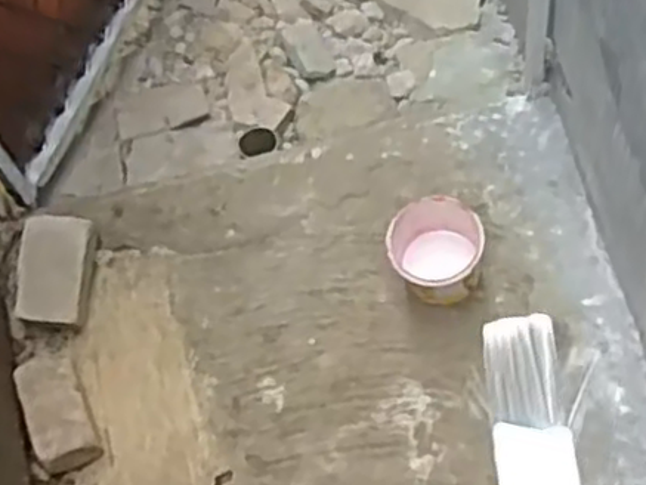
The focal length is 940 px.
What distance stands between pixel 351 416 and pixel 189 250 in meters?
0.437

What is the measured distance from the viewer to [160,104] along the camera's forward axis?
2041 millimetres

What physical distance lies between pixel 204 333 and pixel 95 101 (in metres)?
0.631

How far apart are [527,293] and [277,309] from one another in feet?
1.467

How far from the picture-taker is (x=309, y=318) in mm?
1686

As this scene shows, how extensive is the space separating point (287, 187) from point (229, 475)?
1.770 ft

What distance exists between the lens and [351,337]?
1656 mm

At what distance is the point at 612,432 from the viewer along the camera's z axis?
150.9 cm

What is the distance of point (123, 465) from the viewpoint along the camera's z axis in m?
1.623

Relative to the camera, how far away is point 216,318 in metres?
1.708

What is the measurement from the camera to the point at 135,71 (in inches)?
81.93

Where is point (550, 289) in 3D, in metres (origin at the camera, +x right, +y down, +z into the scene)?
(0.408, 0.083, 1.624)

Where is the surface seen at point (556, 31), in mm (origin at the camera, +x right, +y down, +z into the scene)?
(421, -375, 1635)

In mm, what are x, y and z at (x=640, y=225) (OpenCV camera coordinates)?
(508, -26, 1439)

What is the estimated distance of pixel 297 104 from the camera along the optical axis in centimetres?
196.6

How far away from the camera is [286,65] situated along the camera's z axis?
2032mm
